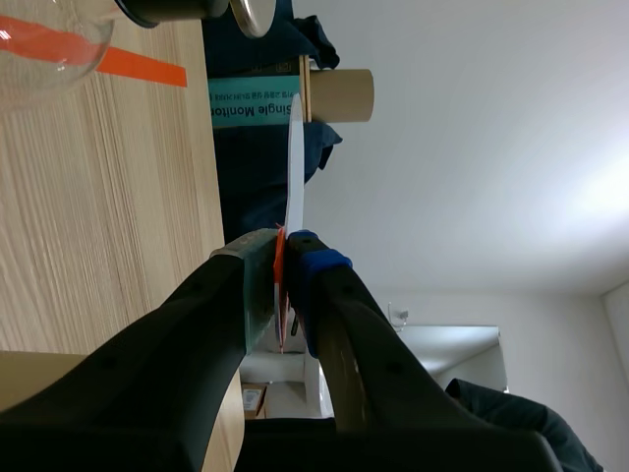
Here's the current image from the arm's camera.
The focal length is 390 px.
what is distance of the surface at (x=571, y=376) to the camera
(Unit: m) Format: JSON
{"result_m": 2.294}
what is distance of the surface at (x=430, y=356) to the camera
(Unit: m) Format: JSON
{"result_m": 2.972}
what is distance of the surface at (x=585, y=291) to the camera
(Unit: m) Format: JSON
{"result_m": 2.366}
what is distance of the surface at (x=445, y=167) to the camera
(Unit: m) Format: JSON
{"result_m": 1.434}
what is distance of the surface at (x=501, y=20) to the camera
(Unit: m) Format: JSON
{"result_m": 0.940}
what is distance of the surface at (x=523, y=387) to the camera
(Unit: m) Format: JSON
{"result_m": 2.312}
